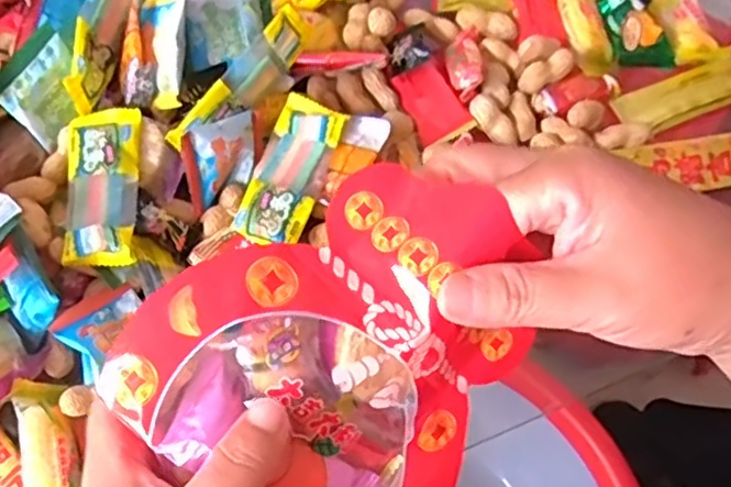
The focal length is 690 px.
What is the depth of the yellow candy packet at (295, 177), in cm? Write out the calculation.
Endpoints: (320, 104), (259, 244)
Actual size ≈ 8.4 cm
Apparent size = √((320 - 259)² + (244 - 104)²) = 153 px
Depth = focal length × actual size / apparent size = 690 × 8.4 / 153 = 37.9 cm
